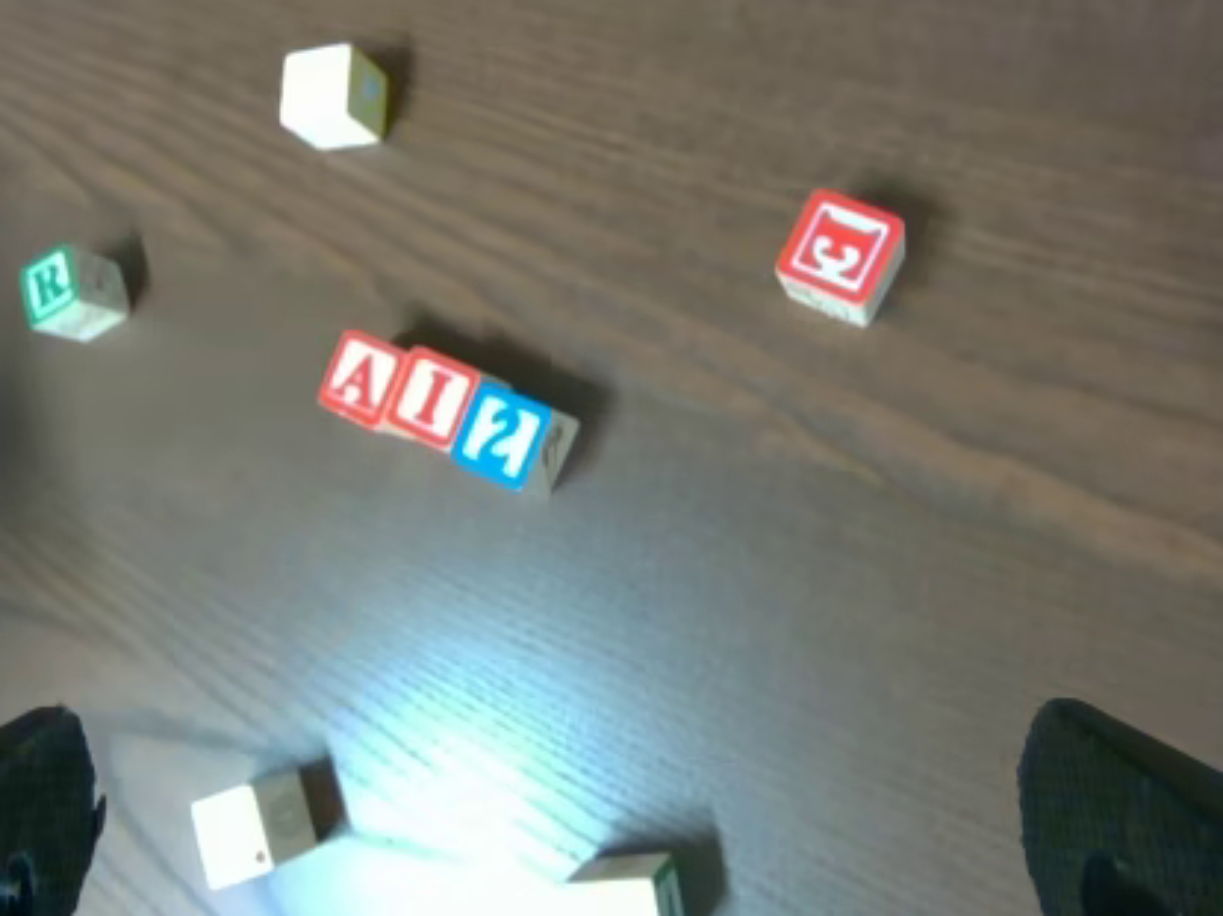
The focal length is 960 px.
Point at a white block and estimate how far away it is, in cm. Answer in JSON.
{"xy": [251, 820], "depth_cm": 34.7}
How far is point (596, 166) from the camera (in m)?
0.360
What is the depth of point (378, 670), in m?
0.367
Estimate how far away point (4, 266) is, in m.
0.470
